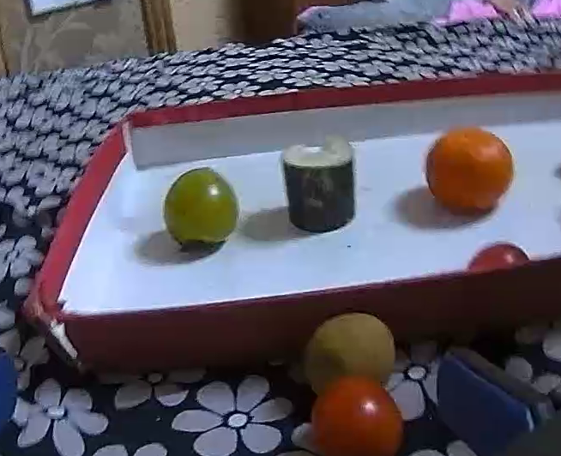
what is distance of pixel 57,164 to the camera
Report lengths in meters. 0.417 meters
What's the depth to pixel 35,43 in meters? 0.948 meters
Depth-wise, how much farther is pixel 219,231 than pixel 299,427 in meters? 0.092 meters
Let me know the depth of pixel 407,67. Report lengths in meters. 0.546 meters
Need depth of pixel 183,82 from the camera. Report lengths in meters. 0.560 meters
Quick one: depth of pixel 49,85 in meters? 0.624 meters
